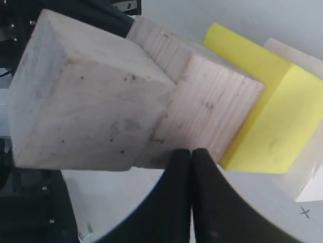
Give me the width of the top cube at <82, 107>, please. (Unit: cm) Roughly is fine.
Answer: 5 centimeters.
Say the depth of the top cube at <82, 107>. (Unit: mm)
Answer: 87 millimeters.
